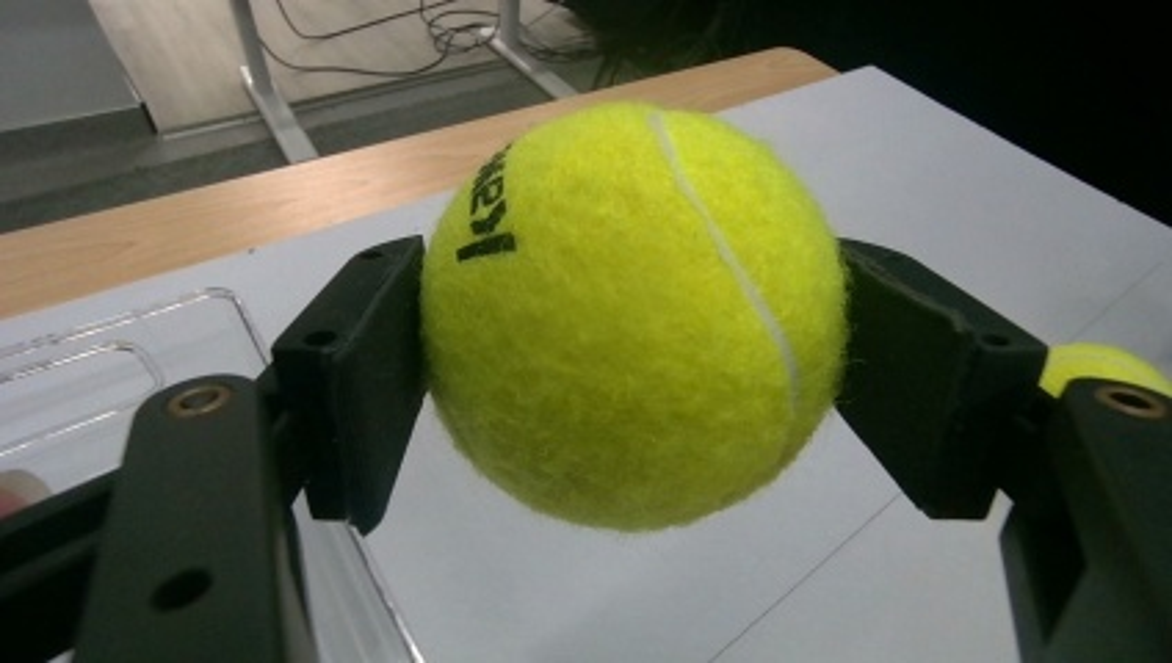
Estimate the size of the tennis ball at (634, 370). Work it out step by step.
Actual span ≈ 6.4 cm
Endpoints: (634, 103), (634, 529)
Span in the image = 529 - 103 = 426 px
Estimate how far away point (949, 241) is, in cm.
42.4
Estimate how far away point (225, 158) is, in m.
1.517
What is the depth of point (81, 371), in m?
0.264
